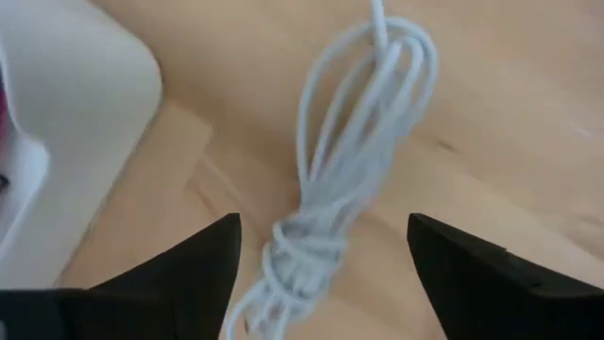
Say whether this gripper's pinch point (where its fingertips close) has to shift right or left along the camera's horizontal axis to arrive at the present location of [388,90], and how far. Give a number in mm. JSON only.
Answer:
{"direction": "right", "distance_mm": 24}

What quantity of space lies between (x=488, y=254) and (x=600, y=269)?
0.132 metres

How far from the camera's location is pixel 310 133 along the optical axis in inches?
5.91

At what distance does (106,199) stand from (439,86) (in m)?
0.183

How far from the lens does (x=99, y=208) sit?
0.171 metres

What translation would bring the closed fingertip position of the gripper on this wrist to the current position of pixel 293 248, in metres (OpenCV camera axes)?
(-0.014, 0.015, 0.024)

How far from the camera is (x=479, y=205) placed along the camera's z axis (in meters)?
0.150

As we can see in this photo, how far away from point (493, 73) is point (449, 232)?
8.9 cm

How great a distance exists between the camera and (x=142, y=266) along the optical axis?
6.6 cm

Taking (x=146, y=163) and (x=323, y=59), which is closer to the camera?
(x=323, y=59)

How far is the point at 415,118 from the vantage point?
0.138m

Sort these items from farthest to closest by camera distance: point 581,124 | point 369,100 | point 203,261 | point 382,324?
point 382,324, point 581,124, point 369,100, point 203,261

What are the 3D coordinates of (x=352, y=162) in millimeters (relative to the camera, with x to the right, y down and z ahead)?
(21, -4, 122)

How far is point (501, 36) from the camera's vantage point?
0.431 feet

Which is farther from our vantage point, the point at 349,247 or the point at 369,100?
the point at 349,247

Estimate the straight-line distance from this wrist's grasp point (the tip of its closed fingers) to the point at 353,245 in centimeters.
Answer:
5.9

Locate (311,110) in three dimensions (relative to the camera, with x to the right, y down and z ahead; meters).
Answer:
(0.006, -0.030, 0.148)

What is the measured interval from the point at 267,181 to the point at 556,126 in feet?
0.451

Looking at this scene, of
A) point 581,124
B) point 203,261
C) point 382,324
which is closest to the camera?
point 203,261

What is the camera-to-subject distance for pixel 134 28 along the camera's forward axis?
0.481 feet

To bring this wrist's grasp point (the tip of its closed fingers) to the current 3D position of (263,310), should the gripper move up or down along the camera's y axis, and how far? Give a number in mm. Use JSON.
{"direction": "down", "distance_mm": 50}

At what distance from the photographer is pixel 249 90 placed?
14.8 centimetres

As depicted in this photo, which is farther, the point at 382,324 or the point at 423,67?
the point at 382,324

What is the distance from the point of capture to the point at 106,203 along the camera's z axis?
17.1cm

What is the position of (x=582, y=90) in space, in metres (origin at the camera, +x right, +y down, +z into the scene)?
(0.125, -0.036, 0.133)

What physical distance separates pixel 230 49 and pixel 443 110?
0.103 m

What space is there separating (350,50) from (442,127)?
0.183 ft
